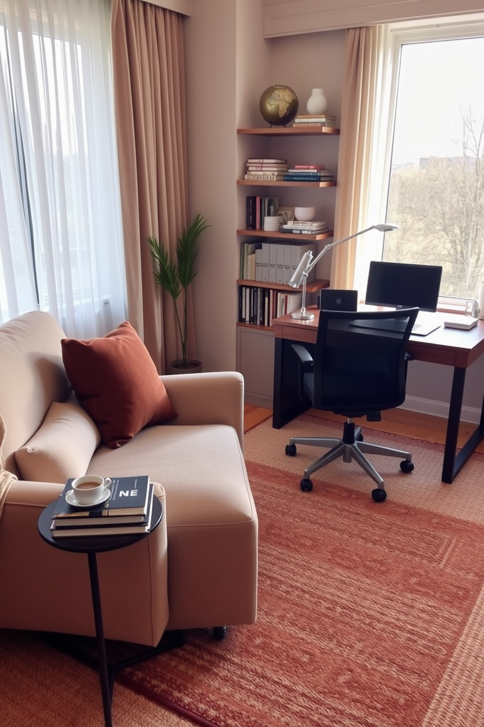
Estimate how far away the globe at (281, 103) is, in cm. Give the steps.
Edges: (278, 84), (278, 126)
Physical span ≈ 23.6 cm
Apparent span = 126 - 84 = 42 px
Focal length ≈ 600 px
Depth = focal length · physical span / apparent span = 600 · 23.6 / 42 = 337.1 cm
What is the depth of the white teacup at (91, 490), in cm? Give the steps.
Edges: (71, 488), (108, 488)
Physical span ≈ 8.8 cm
Apparent span = 108 - 71 = 37 px
Depth = focal length · physical span / apparent span = 600 · 8.8 / 37 = 142.7 cm
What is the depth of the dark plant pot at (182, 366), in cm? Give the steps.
Edges: (167, 367), (201, 366)
Physical span ≈ 21.4 cm
Apparent span = √((201 - 167)² + (367 - 366)²) = 34 px
Depth = focal length · physical span / apparent span = 600 · 21.4 / 34 = 377.6 cm
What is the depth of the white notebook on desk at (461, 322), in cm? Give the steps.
Edges: (444, 320), (477, 325)
Physical span ≈ 16.5 cm
Apparent span = √((477 - 444)² + (325 - 320)²) = 33 px
Depth = focal length · physical span / apparent span = 600 · 16.5 / 33 = 300.0 cm
